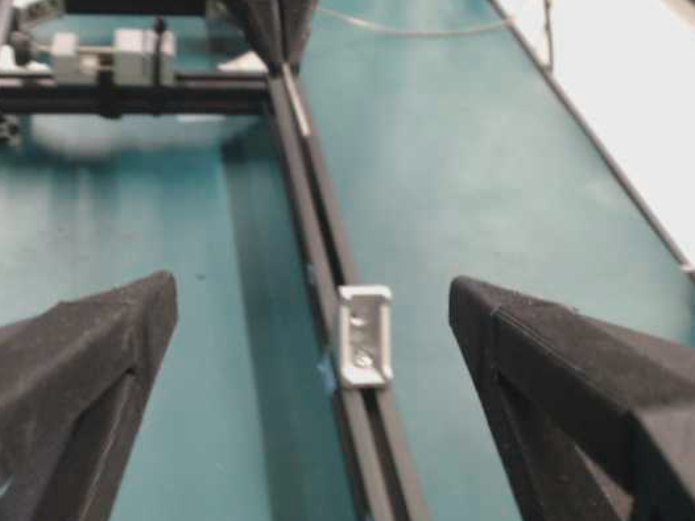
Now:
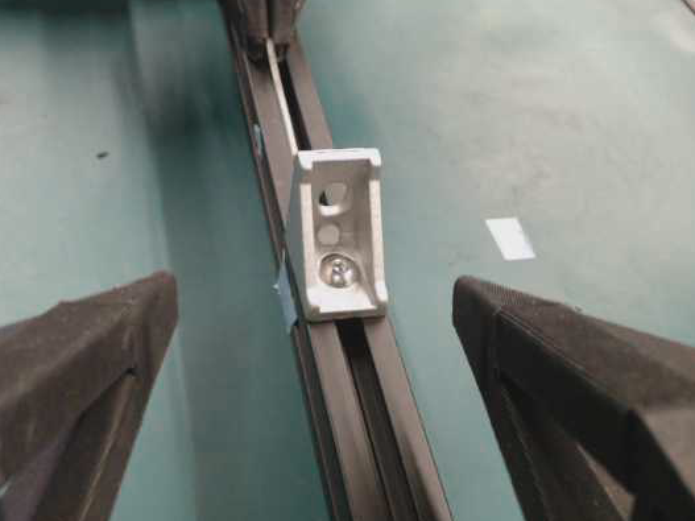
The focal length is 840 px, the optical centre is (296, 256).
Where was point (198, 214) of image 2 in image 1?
[266, 319]
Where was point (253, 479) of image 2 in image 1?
[306, 488]
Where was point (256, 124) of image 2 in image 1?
[310, 264]
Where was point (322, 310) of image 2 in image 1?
[351, 382]
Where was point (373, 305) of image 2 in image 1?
[382, 380]
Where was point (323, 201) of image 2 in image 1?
[354, 316]
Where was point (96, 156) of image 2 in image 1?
[196, 277]
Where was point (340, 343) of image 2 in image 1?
[362, 402]
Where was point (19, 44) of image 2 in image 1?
[138, 195]
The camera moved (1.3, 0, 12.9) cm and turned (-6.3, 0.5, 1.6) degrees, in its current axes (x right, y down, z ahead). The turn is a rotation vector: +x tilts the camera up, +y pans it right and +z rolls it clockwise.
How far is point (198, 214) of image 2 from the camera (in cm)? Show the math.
Same point in image 1: (266, 319)
Lens distortion: small
Without the rotation = (266, 319) rotated by (6.3, -0.5, -1.6) degrees = (259, 227)
Disparity in x = 259 - 198 = 61 px
Pixels from centre = 259 - 296 = -37 px
Depth = (focal length × move right - pixels from centre × move ahead) / disparity = (840 × 1.3 - (-37) × 12.9) / 61 = (1092 - (-477.3)) / 61 = 1569.3 / 61 = 25.7 cm
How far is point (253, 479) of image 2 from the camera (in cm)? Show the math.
Same point in image 1: (306, 488)
Lens distortion: small
Without the rotation = (306, 488) rotated by (6.3, -0.5, -1.6) degrees = (304, 391)
Disparity in y = 391 - 479 = -88 px
Pixels from centre = 391 - 256 = 135 px
Depth = (focal length × move down - pixels from centre × move ahead) / disparity = (840 × 0 - 135 × 12.9) / (-88) = (0 - 1741.5) / (-88) = -1741.5 / (-88) = 19.8 cm
